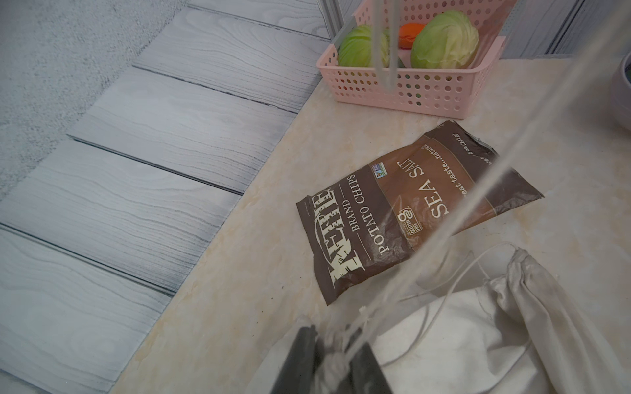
> Which one's further back, point [573, 153] or point [162, 145]? Use a full sentence.
Seen from the camera, of point [573, 153] and point [162, 145] the further one is point [162, 145].
> I'd like to know the distance between point [573, 153] and point [102, 207]. [centimeters] Use a full sentence.
distance from point [573, 153] to point [102, 207] is roughly 63.5 cm
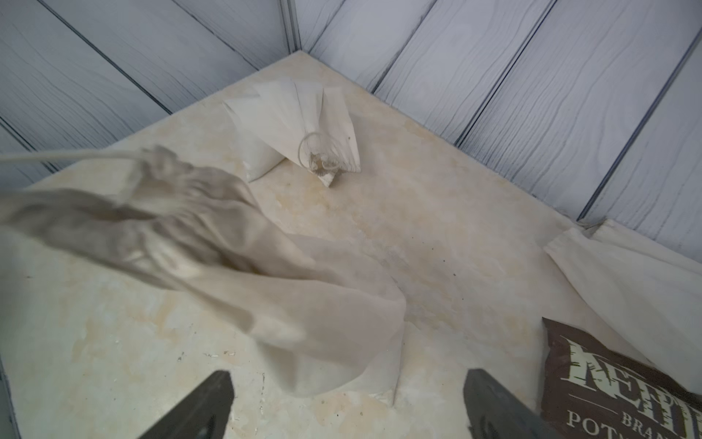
> Which one's further back, point [312, 42] or point [371, 53]? Use a full sentence.
Seen from the camera, of point [312, 42] and point [371, 53] the further one is point [312, 42].
> I'd like to know the distance between point [371, 53] and point [337, 106]. [centimeters] Use a full sentence.
distance from point [371, 53] to point [337, 106] is roughly 22.3 cm
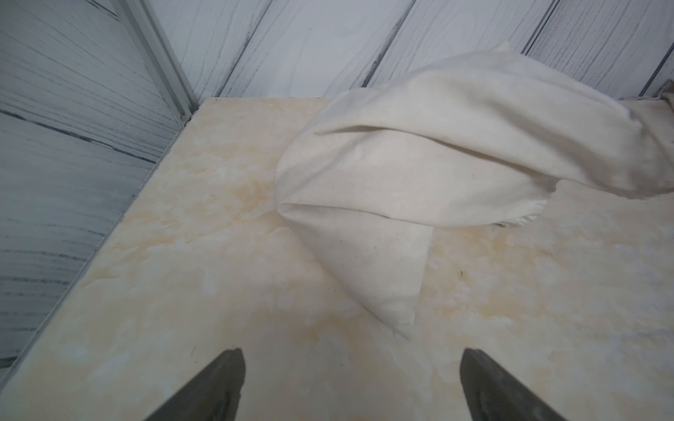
> Which one's further back, point [273, 93] or point [435, 220]? Use a full sentence.
Seen from the camera, of point [273, 93] and point [435, 220] the further one is point [273, 93].
> I'd like to know the distance between point [431, 315] and point [197, 111]. [centimeters] Use a full sentence.
distance from point [431, 315] to point [197, 111] is roughly 37.2 cm
